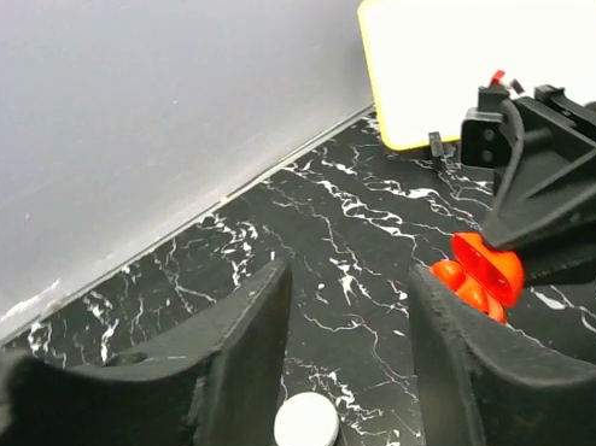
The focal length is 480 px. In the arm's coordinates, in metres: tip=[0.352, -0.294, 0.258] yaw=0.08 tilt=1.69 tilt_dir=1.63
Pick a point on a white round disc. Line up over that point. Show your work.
White round disc: pixel (307, 426)
Going straight down, the gripper lands: below the picture
Gap right in the picture ≈ -0.070 m
Gap up in the picture ≈ 0.053 m
Picture right, in the arm's axes = (cos(yaw), sin(yaw)) = (cos(0.08), sin(0.08)) = (0.997, 0.080)
Picture up, in the arm's axes = (-sin(yaw), cos(yaw)) = (-0.080, 0.997)
Move = gap right × picture right + gap up × picture up = -0.070 × (0.997, 0.080) + 0.053 × (-0.080, 0.997) = (-0.074, 0.047) m
New position = tip + move = (0.352, -0.294) + (-0.074, 0.047) = (0.278, -0.247) m
Length of the move = √((-0.074)² + 0.047²) = 0.088 m
Lined up already (within 0.02 m)? 0.088 ≥ 0.02, so no
